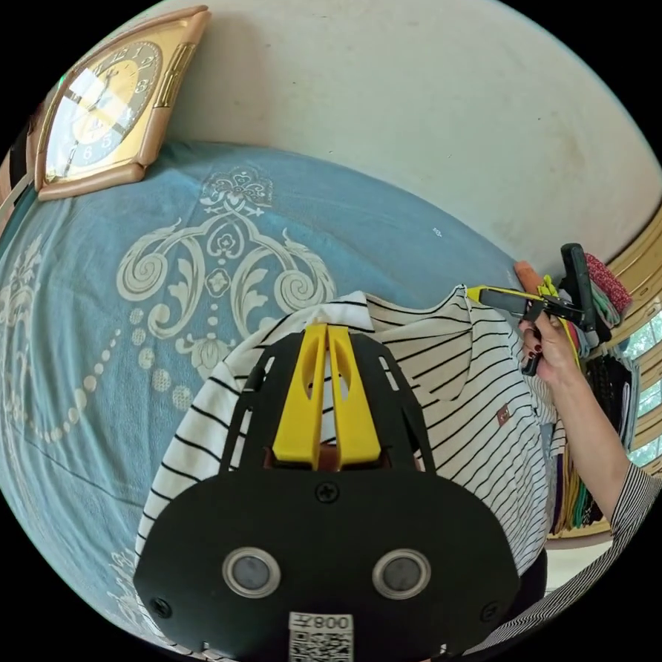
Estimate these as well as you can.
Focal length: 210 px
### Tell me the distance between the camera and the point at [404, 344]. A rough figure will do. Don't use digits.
Twenty-four centimetres

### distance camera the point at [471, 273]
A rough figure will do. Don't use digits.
Forty-two centimetres

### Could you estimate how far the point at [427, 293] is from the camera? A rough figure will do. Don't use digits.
Thirty-one centimetres

